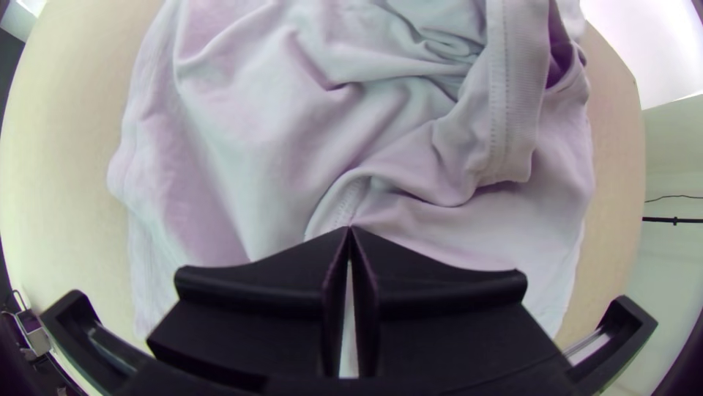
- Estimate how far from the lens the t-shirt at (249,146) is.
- 10.5 cm.
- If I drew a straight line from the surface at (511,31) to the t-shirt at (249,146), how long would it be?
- 12.0 cm.
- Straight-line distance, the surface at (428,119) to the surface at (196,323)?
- 13.2 cm.
